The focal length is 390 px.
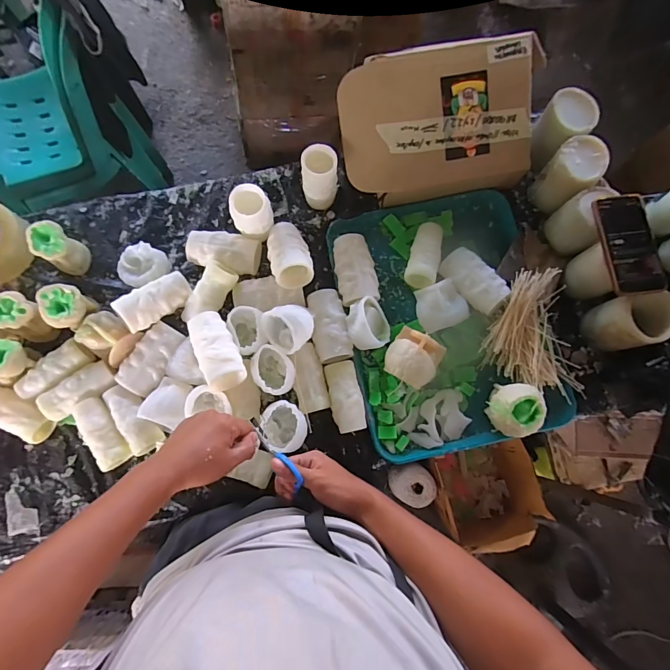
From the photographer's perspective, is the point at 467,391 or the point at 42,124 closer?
the point at 467,391

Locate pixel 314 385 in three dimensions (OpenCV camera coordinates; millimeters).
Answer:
(-34, 83, 635)

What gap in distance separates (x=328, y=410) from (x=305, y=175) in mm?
393

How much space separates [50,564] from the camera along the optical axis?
32.8 centimetres

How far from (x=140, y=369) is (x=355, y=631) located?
49.2 cm

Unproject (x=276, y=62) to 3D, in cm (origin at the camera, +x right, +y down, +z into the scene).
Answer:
(-16.1, -75.2, 108.1)

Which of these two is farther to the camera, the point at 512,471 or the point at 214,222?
the point at 512,471

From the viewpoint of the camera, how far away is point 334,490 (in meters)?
0.485

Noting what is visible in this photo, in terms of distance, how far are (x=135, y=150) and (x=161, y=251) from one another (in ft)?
2.107

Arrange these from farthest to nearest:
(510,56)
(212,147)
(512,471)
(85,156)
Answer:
1. (212,147)
2. (512,471)
3. (85,156)
4. (510,56)

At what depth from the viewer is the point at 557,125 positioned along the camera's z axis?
2.116ft

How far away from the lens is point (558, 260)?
69.8 cm

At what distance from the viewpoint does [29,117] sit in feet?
3.483

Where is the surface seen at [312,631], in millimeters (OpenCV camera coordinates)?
(-17, 214, 283)

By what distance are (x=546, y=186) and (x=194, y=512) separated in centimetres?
79.9

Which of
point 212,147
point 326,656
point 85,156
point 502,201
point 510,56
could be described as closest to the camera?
point 326,656

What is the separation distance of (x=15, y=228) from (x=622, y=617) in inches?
73.22

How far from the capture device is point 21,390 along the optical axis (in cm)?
61.0

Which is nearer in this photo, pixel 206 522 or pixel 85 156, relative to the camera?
pixel 206 522

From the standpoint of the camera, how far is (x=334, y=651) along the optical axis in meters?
0.274

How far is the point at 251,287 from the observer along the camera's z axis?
0.661 m

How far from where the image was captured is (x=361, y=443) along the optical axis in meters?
0.654

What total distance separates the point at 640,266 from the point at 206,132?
1.478m
